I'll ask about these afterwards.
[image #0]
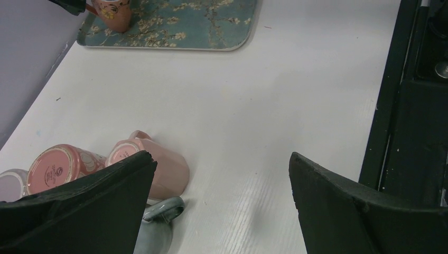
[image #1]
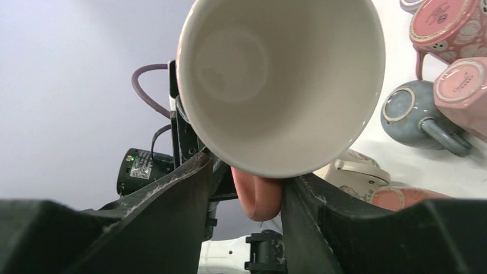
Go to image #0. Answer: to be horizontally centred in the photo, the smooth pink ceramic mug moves right.
